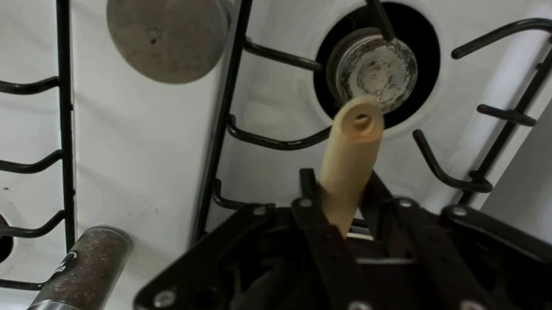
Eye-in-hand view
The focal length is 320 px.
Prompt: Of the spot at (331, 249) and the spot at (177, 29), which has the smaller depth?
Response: the spot at (331, 249)

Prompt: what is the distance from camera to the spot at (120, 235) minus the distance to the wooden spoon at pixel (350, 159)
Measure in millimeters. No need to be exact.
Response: approx. 130 mm

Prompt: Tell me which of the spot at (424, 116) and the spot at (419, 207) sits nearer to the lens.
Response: the spot at (419, 207)

